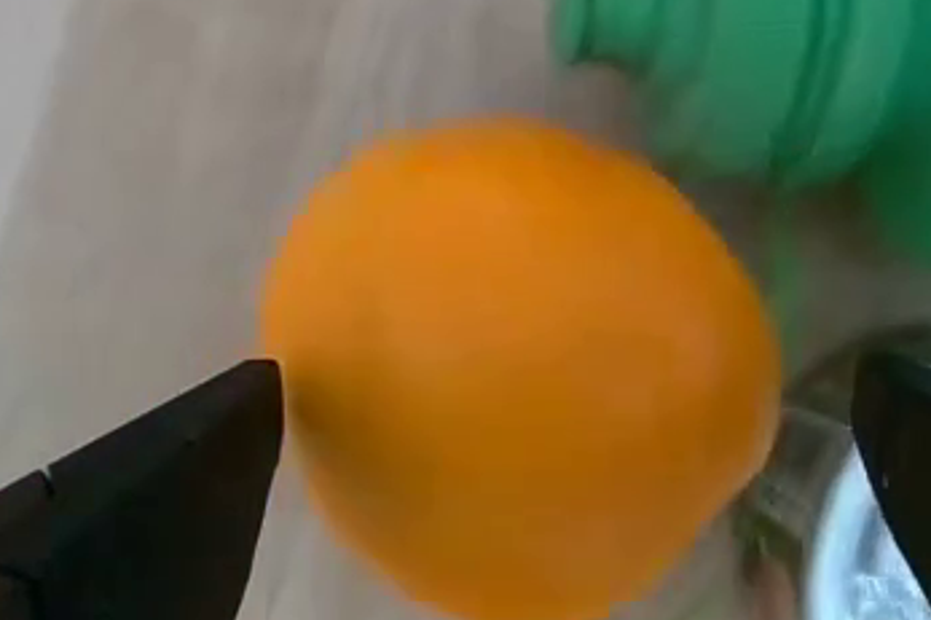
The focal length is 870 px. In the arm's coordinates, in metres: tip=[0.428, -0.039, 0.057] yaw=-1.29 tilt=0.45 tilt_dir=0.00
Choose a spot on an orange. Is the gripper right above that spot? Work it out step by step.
Orange: at (521, 374)
Spot straight below the gripper: (568, 386)
Offset right in the picture ≈ -0.007 m
Offset up in the picture ≈ 0.002 m
Picture right, in the arm's axes = (cos(yaw), sin(yaw)) = (cos(-1.29), sin(-1.29)) = (0.277, -0.961)
Picture up, in the arm's axes = (-sin(yaw), cos(yaw)) = (0.961, 0.277)
Move = offset right × picture right + offset up × picture up = -0.007 × (0.277, -0.961) + 0.002 × (0.961, 0.277) = (0.000, 0.007) m
Goal = tip + move = (0.428, -0.039) + (0.000, 0.007) = (0.428, -0.032) m
Length of the move = √(0.000² + 0.007²) = 0.007 m
Lined up (within 0.02 m)? 0.007 < 0.02, so yes
